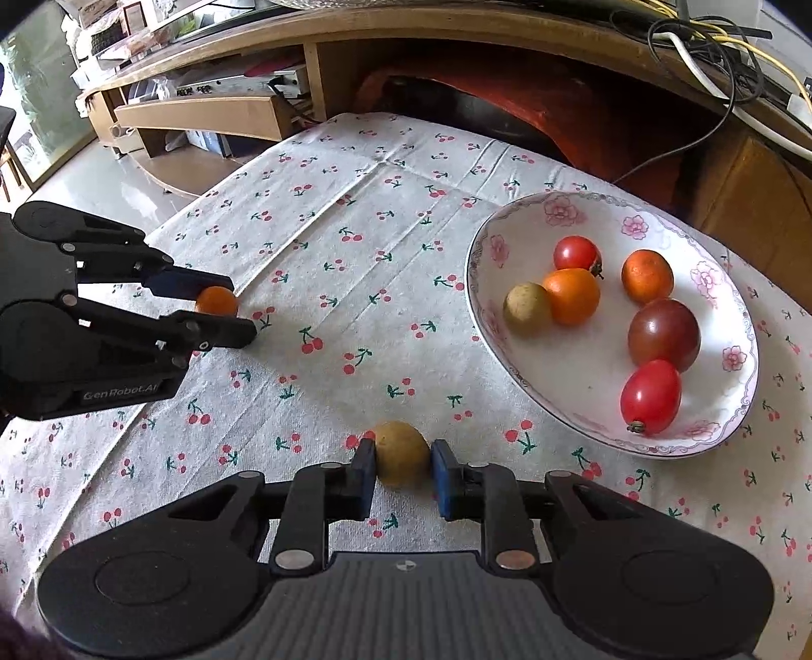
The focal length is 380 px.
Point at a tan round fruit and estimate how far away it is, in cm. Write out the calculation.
Location: (401, 450)
Endpoints: (399, 421), (405, 486)
Span in the image = √((405 - 399)² + (486 - 421)²) = 65 px
True span ≈ 2.6 cm
Depth = focal length · true span / span in the image = 380 · 2.6 / 65 = 15.2 cm
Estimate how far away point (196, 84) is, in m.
0.40
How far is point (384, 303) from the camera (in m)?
0.22
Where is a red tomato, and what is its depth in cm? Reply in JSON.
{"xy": [652, 393], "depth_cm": 13.9}
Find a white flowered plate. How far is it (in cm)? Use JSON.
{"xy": [573, 372], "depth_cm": 18.0}
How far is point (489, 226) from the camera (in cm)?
20.4
